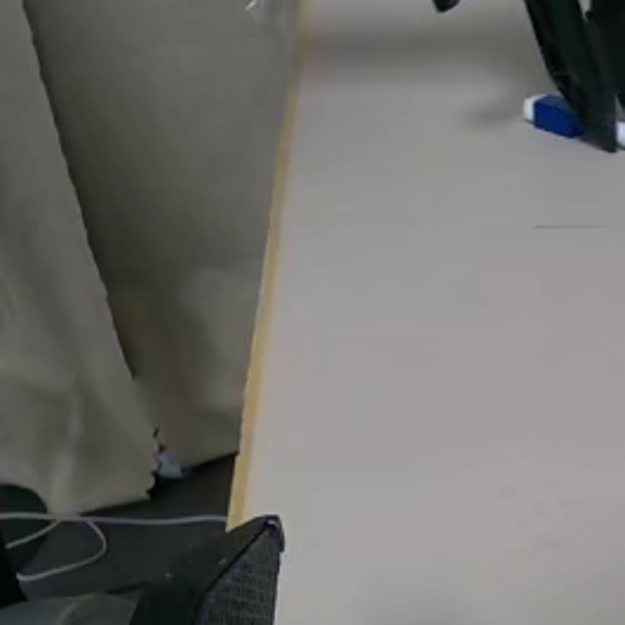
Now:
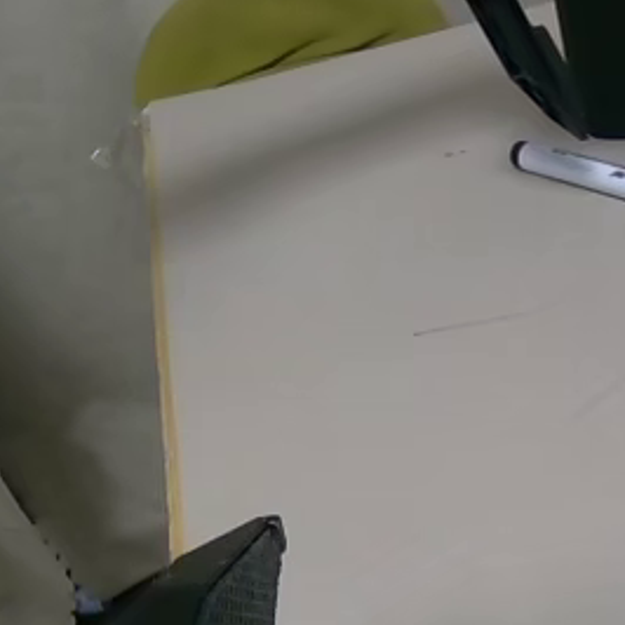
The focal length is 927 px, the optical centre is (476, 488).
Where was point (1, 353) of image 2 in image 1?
[129, 205]
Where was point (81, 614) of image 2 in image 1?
[160, 476]
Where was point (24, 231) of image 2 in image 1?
[171, 85]
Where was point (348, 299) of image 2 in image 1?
[480, 182]
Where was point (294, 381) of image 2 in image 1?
[408, 252]
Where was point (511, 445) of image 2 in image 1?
[622, 353]
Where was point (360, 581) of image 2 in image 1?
[436, 459]
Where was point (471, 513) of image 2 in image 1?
[566, 412]
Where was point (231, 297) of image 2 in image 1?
[360, 161]
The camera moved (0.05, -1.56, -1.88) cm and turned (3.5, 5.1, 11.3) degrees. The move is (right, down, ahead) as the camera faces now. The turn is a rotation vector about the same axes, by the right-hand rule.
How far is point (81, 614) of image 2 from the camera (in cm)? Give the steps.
Same point in image 1: (160, 476)
Lens distortion: small
Without the rotation = (160, 476) rotated by (-3.5, -5.1, -11.3) degrees = (74, 606)
Parallax in y = 606 - 614 = -8 px, too small to triangulate
Depth by eye ≈ 132.8 cm
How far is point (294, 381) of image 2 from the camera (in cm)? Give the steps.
Same point in image 1: (408, 252)
Lens distortion: small
Without the rotation = (408, 252) rotated by (-3.5, -5.1, -11.3) degrees = (287, 334)
Parallax in y = 334 - 381 = -47 px
Pixels from centre = 334 - 488 = -154 px
Depth = (focal length · move down - pixels from centre · move ahead) / parallax = (927 · (-1.56) - (-154) · (-1.88)) / (-47) = (-1446.12 - 289.52) / (-47) = -1735.64 / (-47) = 36.9 cm
